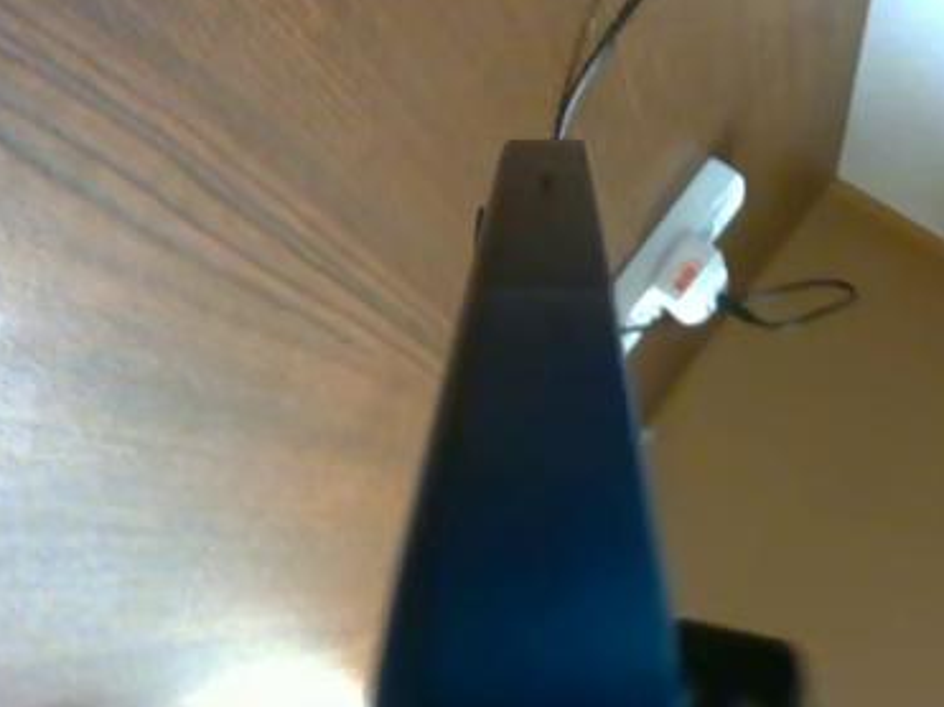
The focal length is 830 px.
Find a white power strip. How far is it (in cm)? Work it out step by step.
Location: (673, 283)
Opposite edges: (650, 237), (722, 293)
Span in pixels = √((722 − 650)² + (293 − 237)²) = 91 px
Actual span ≈ 6.4 cm
Depth = focal length × actual span / span in pixels = 830 × 6.4 / 91 = 58.4 cm
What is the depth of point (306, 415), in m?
0.372
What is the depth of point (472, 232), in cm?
38.6
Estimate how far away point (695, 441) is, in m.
0.967
